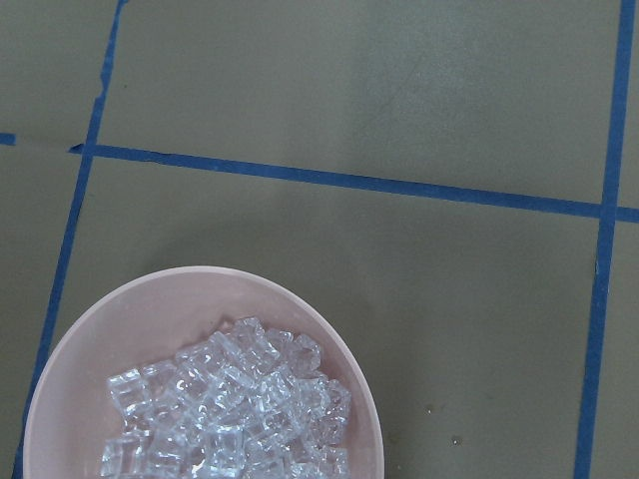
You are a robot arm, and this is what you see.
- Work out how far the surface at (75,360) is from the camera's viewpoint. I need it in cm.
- 27.7cm
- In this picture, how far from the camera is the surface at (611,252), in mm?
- 319mm
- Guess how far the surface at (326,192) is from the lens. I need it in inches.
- 13.9in
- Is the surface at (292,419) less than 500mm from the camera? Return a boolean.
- true
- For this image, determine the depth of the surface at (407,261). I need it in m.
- 0.338m
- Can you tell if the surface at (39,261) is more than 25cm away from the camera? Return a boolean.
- true
